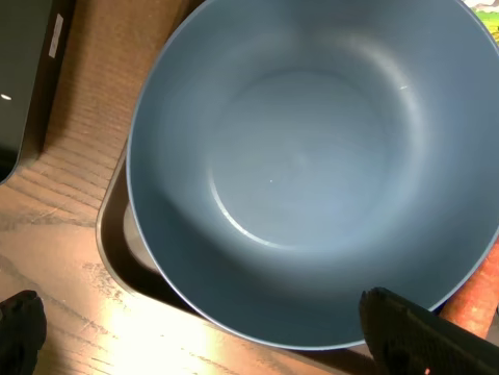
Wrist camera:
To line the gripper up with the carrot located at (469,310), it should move 17.4 centimetres to the right and 9.3 centimetres down.
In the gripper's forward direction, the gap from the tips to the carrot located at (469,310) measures 8.9 centimetres.
